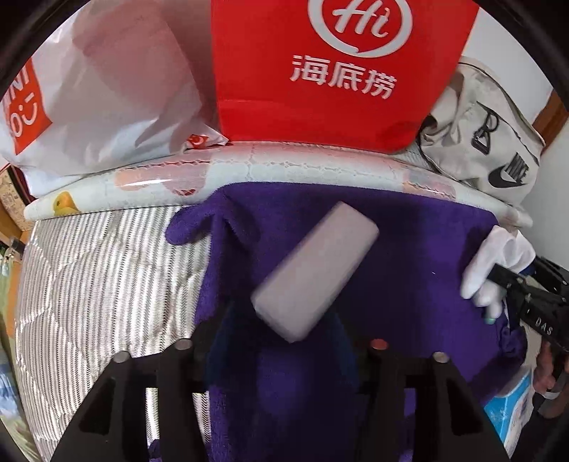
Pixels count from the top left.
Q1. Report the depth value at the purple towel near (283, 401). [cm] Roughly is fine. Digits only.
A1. 12

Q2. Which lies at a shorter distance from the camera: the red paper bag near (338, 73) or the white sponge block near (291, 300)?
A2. white sponge block

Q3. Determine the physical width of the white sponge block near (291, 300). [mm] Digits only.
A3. 31

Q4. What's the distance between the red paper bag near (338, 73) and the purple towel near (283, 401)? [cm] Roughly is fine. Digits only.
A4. 25

